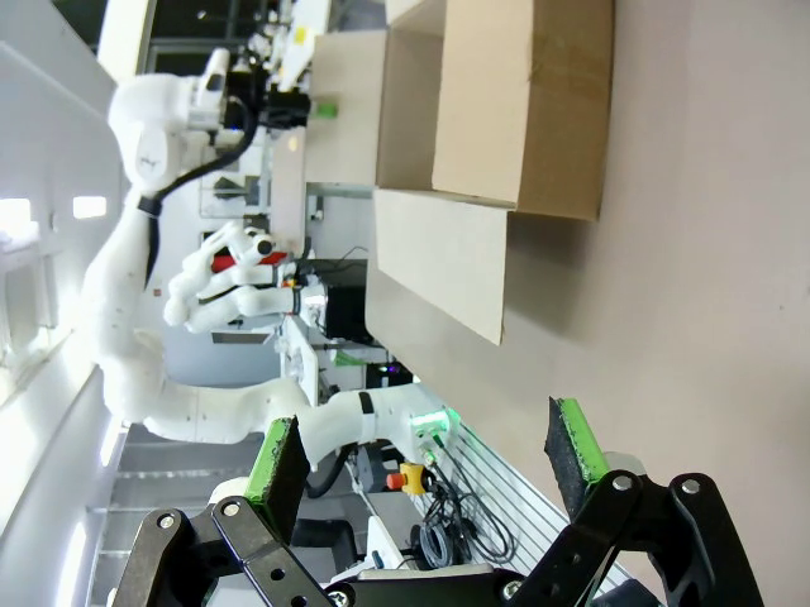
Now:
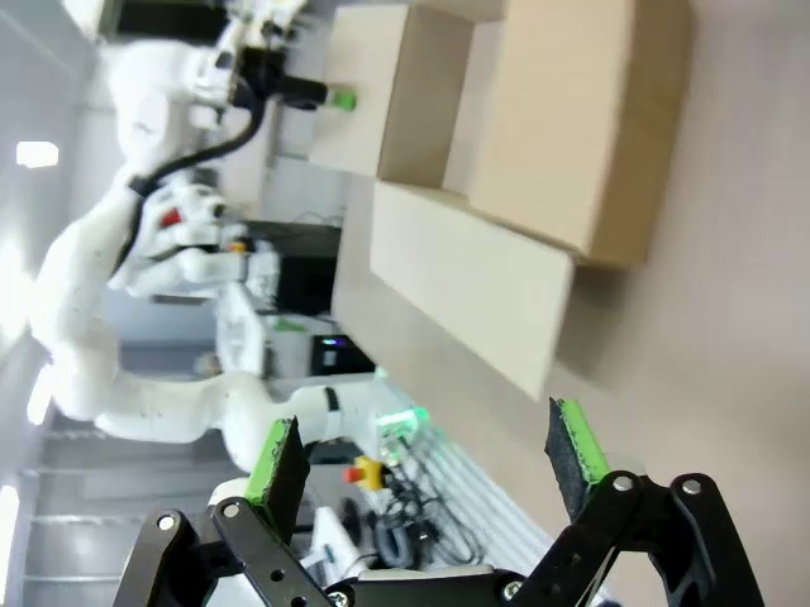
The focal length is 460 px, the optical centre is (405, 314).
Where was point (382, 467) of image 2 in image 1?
[423, 470]
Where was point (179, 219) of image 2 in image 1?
[233, 261]
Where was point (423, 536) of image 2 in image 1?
[462, 535]
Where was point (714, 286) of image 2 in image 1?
[658, 223]
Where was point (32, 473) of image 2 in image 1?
[102, 511]
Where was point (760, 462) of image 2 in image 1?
[730, 390]
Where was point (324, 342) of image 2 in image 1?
[380, 369]
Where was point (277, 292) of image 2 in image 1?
[326, 320]
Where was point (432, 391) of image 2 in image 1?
[447, 379]
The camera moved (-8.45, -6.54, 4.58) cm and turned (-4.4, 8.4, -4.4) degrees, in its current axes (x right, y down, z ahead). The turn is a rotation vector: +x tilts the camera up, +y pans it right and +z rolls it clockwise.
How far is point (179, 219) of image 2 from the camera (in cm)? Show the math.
Same point in image 1: (233, 261)
Lens distortion: too large to triangulate
Estimated depth ≈ 166.9 cm
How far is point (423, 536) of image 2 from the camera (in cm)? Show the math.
Same point in image 1: (462, 535)
Lens distortion: too large to triangulate
Estimated depth ≈ 90.1 cm
